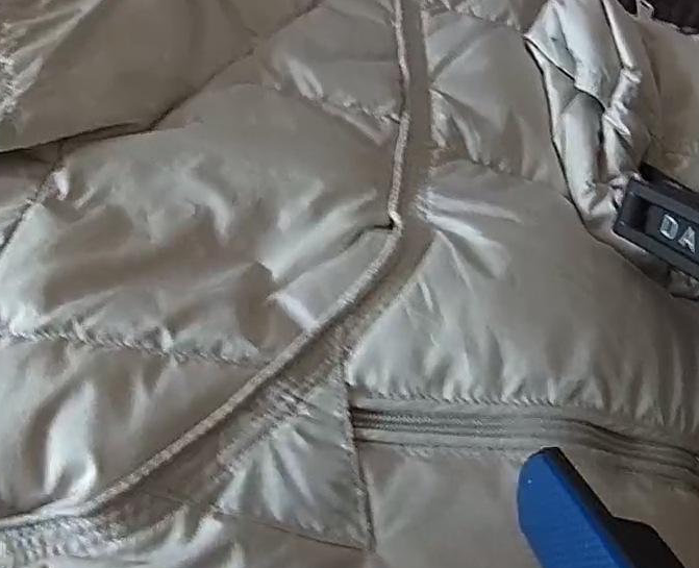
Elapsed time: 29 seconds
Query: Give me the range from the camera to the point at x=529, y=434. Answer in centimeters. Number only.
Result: 14.9
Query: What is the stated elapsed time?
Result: 29 seconds
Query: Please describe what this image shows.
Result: The image shows a close-up of a shiny, pale quilted garment with stitched seams and a zip, with a dark lettered piece at the right edge and a gripper finger at the lower right.
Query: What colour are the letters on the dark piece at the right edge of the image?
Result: Light grey or white
